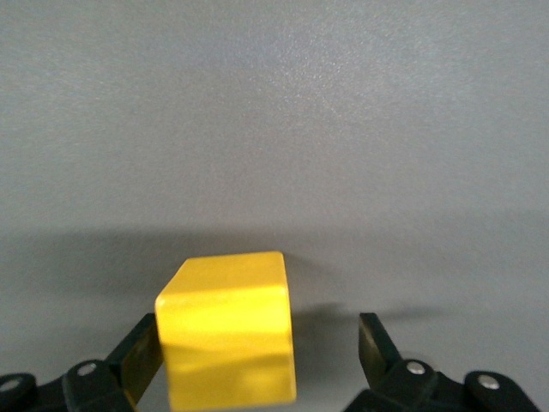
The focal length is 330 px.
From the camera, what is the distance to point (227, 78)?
0.162 metres

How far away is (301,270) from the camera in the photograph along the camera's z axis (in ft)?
0.574

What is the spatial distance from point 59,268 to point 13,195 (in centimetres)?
4.2

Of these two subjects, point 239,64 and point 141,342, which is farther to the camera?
point 239,64

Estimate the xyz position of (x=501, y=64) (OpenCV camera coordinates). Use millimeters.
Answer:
(115, -73, 168)

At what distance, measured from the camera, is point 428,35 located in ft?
0.540

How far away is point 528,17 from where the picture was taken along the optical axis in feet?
0.545

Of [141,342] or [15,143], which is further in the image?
[15,143]

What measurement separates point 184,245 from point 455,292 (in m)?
0.148

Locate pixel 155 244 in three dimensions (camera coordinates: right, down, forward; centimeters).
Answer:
(-6.2, 1.9, 17.0)

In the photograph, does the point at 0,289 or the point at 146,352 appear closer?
the point at 146,352

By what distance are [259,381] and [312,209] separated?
3.30 inches

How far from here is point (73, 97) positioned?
159 millimetres

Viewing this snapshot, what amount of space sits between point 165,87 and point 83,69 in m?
0.040

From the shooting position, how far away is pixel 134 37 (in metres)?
0.158

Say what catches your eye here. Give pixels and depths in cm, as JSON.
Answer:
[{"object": "block", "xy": [227, 339], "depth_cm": 12.0}]

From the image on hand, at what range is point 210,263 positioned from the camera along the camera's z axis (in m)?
0.157

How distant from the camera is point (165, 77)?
0.527ft
